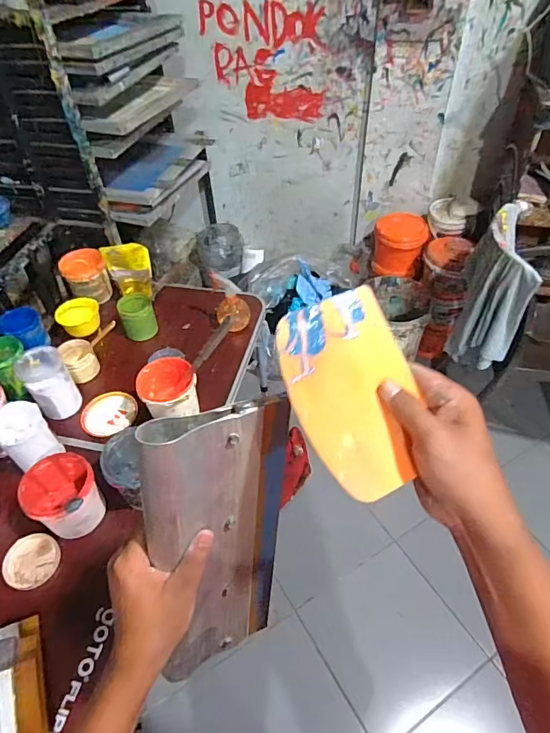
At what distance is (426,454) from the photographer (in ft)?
1.026

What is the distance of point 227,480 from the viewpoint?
1.227ft

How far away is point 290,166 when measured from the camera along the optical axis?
6.913ft

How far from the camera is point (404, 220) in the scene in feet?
6.177

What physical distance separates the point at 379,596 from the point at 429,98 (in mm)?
1753

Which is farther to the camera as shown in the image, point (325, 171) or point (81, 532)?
point (325, 171)

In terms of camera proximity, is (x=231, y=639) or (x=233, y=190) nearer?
(x=231, y=639)

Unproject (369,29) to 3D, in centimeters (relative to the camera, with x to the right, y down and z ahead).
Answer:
(33.5, -119.5, 160.8)

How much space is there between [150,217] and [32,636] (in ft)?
3.929

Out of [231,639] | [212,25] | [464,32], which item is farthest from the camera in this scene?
[212,25]

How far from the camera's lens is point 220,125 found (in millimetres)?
2021

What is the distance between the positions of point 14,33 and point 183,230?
121.0cm

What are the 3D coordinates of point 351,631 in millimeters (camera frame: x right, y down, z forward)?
(228, 788, 1347)

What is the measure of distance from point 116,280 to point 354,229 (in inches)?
51.03

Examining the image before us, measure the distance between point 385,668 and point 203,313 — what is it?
113.3 cm

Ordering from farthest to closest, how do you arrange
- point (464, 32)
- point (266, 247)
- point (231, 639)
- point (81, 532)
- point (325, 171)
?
point (266, 247), point (325, 171), point (464, 32), point (81, 532), point (231, 639)

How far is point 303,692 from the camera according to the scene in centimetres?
127.0

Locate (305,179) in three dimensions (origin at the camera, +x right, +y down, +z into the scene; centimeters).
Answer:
(14.2, -88.1, 213.9)

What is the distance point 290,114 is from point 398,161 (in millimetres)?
504

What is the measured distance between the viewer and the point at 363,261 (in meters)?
2.156

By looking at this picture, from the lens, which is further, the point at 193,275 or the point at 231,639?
the point at 193,275

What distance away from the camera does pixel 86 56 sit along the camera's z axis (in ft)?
3.865

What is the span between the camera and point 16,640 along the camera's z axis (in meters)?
0.735
